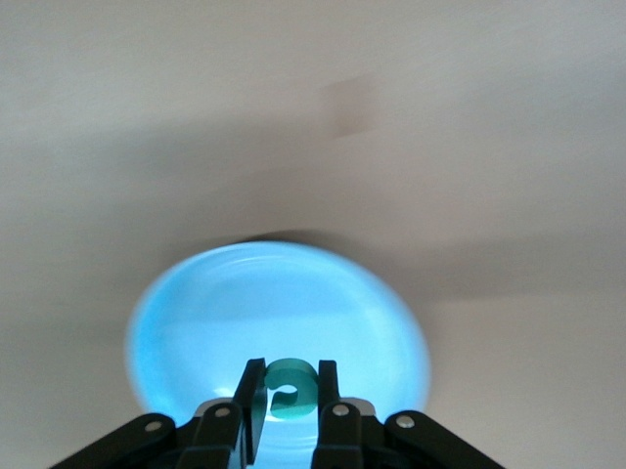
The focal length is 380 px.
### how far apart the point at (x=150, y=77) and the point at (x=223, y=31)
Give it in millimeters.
52 mm

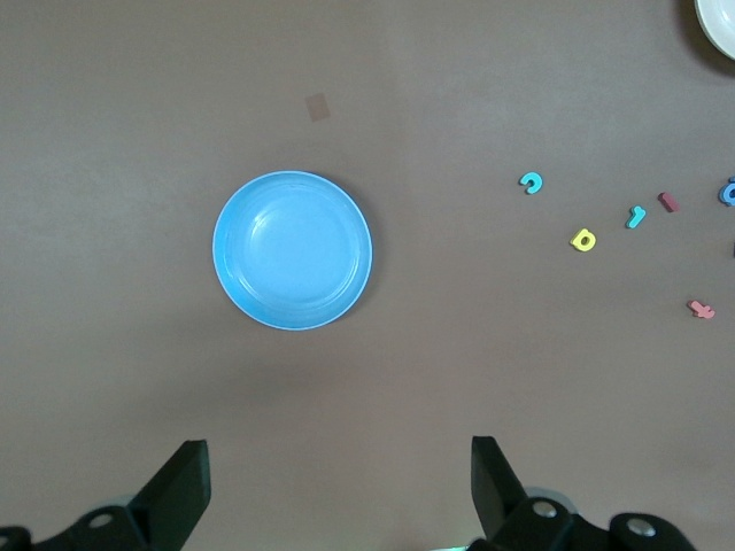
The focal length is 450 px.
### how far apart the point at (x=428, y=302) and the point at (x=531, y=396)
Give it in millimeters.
194 mm

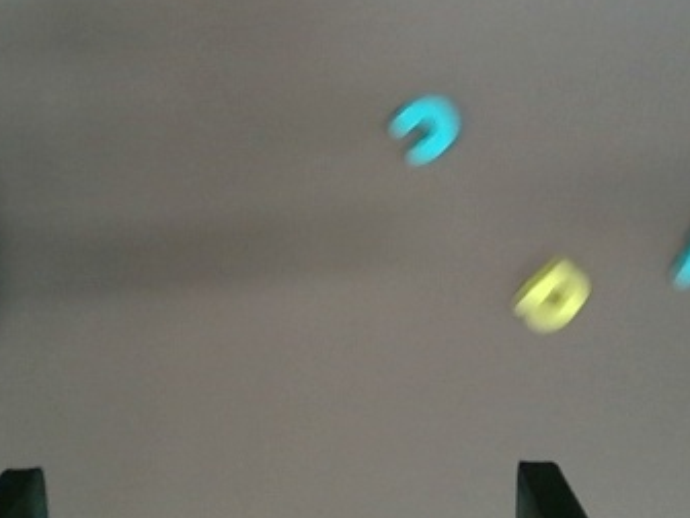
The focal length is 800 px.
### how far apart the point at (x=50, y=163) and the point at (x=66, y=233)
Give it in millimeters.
33 mm

